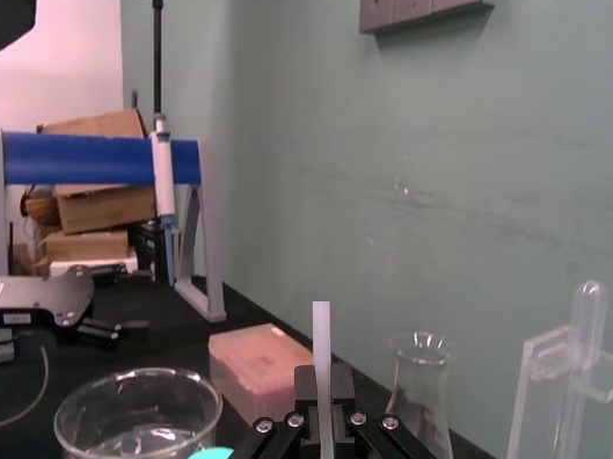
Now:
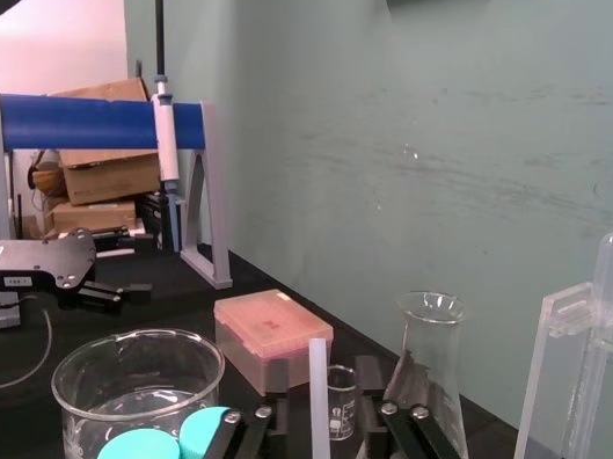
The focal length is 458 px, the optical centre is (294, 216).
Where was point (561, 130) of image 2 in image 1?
[544, 169]
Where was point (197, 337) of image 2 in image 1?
[196, 377]
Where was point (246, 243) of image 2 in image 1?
[239, 275]
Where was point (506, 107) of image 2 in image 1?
[492, 146]
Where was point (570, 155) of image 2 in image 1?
[554, 194]
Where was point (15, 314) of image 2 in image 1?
[9, 349]
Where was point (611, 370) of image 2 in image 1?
[599, 404]
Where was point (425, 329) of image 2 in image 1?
[415, 369]
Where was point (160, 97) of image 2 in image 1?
[158, 135]
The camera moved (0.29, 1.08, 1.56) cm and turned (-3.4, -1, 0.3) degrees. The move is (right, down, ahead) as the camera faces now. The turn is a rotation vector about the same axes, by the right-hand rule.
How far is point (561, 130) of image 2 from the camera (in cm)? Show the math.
Match in image 1: (544, 169)
Lens distortion: small
Without the rotation = (544, 169) rotated by (3.4, 1, -0.3) degrees = (556, 139)
Disparity in y = 139 - 130 = 9 px, too small to triangulate
Depth: about 60.2 cm
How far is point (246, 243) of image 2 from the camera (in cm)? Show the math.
Match in image 1: (239, 275)
Lens distortion: small
Without the rotation = (239, 275) rotated by (3.4, 1, -0.3) degrees = (248, 248)
Disparity in y = 248 - 243 = 5 px, too small to triangulate
Depth: about 145.3 cm
